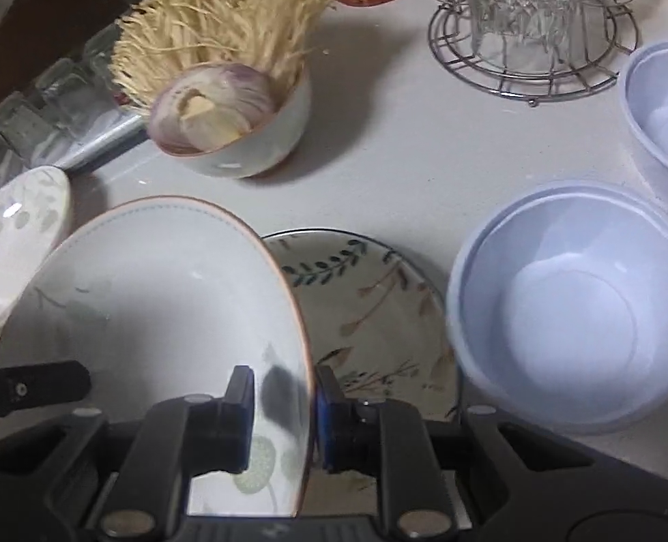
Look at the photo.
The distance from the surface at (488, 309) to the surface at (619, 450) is 10 centimeters.
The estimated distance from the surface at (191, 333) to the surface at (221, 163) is 15 centimeters.
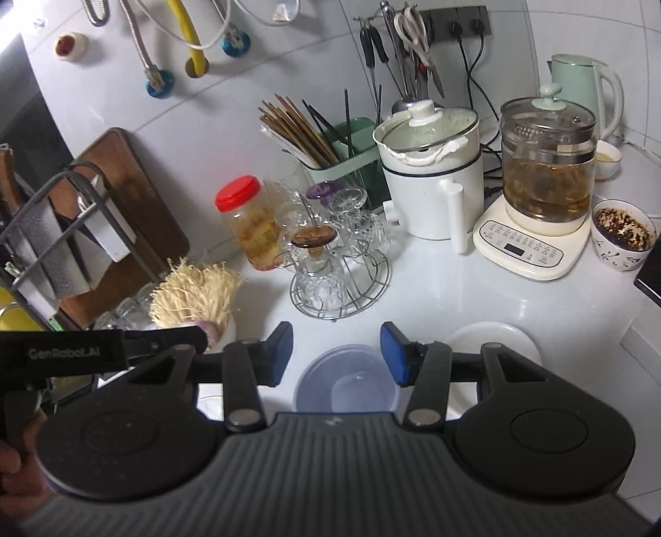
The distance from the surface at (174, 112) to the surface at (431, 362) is 59 centimeters.
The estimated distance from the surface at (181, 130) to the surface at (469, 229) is 55 centimeters.
